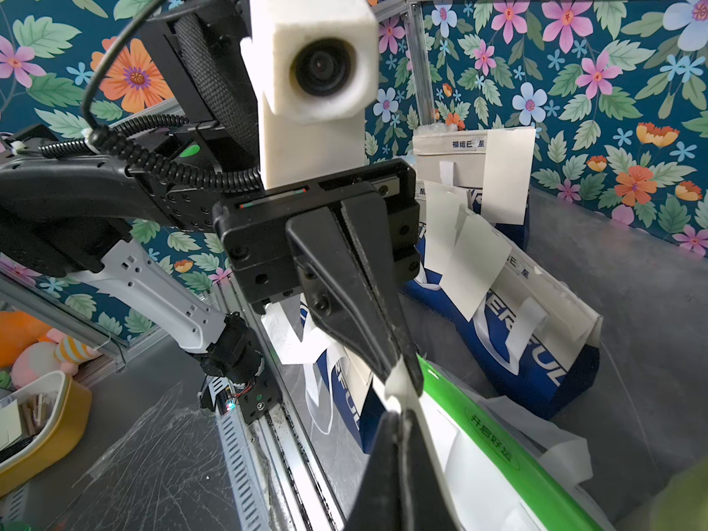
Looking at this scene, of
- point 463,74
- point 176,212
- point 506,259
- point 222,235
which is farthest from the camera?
point 463,74

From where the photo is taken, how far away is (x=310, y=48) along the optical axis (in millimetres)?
82

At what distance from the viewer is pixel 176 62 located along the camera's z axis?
16.0 centimetres

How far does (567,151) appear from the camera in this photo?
0.603 metres

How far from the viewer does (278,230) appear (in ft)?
0.427

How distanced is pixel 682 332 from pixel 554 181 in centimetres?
39.4

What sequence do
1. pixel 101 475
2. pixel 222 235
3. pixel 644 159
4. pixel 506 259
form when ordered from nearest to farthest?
1. pixel 222 235
2. pixel 506 259
3. pixel 644 159
4. pixel 101 475

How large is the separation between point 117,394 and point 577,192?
44.99 inches

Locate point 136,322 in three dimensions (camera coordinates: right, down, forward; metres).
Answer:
(-0.552, 0.135, 0.848)

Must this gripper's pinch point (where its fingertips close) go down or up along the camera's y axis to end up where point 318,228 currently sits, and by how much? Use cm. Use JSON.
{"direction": "up", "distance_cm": 6.3}

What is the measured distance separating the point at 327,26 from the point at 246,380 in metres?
0.641

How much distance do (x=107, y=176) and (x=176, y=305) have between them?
0.313 m

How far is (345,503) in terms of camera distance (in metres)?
0.451

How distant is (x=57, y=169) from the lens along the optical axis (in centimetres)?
25.2

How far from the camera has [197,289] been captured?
2.907 feet

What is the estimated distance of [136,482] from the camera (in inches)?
23.22

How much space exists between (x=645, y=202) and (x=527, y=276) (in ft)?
1.566

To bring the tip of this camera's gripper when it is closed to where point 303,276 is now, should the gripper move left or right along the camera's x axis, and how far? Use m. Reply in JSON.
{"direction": "left", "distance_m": 0.035}

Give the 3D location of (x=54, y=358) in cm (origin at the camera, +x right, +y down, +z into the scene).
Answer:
(-73.6, 21.5, 84.9)

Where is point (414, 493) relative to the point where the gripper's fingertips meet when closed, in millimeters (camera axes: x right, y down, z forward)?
(0, -4, -34)

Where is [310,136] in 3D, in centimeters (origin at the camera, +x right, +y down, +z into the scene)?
(-1.6, -4.8, 12.0)

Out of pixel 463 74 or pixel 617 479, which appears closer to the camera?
pixel 617 479

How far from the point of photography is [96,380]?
2.641 ft

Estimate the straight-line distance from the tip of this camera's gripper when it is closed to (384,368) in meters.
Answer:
0.018

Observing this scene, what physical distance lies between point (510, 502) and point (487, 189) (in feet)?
1.286
